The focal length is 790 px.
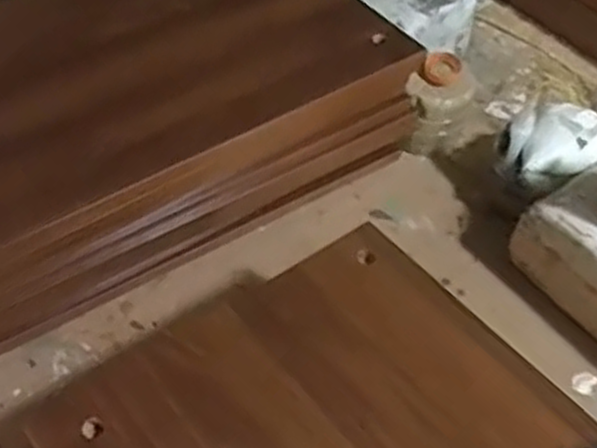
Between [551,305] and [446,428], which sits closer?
[446,428]

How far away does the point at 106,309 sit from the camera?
771 millimetres

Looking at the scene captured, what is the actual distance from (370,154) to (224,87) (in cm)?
19.7

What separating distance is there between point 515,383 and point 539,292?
244mm

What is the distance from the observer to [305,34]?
31.21 inches

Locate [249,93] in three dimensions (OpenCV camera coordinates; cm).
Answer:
(-4.7, -12.2, 73.6)

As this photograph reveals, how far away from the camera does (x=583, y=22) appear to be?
3.467ft

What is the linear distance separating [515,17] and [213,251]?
0.556m

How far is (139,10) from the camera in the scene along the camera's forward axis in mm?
797

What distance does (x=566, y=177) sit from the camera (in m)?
0.817

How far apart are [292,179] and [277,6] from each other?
0.181 meters

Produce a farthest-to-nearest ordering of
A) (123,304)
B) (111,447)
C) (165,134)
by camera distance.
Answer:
1. (123,304)
2. (165,134)
3. (111,447)

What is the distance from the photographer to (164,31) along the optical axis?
77.1 cm

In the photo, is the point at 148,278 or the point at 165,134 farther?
the point at 148,278

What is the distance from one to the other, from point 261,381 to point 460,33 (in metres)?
0.589

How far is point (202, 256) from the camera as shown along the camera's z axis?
0.813m

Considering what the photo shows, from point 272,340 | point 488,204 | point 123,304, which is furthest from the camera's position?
point 488,204

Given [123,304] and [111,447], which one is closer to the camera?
[111,447]

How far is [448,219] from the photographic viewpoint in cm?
88.5

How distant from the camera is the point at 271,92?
0.740 meters

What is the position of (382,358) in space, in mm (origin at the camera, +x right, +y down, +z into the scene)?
(61, 99, 593)

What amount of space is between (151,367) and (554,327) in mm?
434

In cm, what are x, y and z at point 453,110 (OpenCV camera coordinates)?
(16.7, -12.4, 88.7)
